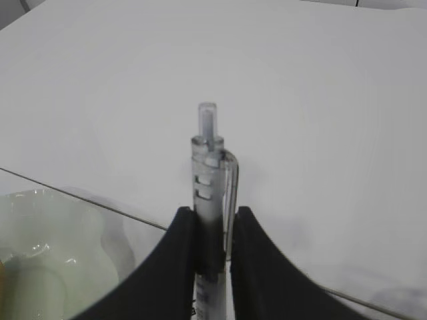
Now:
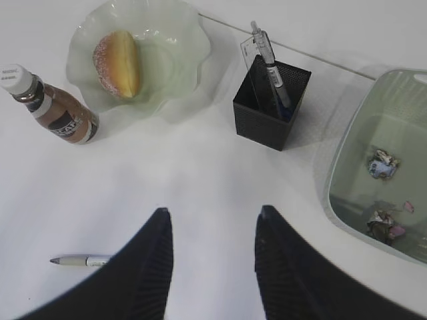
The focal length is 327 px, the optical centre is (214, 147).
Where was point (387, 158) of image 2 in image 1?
out of view
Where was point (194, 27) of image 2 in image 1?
[97, 244]
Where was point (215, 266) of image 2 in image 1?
out of view
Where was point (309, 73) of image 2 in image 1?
out of view
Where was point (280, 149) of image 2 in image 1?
out of view
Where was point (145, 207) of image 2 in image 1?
out of view
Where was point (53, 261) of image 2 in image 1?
out of view
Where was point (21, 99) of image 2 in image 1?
out of view
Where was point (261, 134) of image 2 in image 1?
out of view
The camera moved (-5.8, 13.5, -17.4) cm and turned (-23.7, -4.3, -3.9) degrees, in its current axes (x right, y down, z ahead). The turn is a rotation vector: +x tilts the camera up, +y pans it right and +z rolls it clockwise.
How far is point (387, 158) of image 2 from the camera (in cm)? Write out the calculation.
Match in image 1: out of view, so can't triangulate
Depth by eye ≈ 42.5 cm
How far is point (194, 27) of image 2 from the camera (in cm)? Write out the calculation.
Match in image 1: (97, 244)
Lens distortion: small
With the camera's turn undone = (97, 244) rotated by (23.7, 4.3, 3.9) degrees = (126, 98)
Shift in y = 98 − 27 = 71 px
Pixels from centre = 98 − 147 = -49 px
Depth = (focal length × move down − pixels from centre × move ahead) / shift = (327 × 13.5 − (-49) × (-17.4)) / 71 = (4414.5 − 852.6) / 71 = 3561.9 / 71 = 50.2 cm
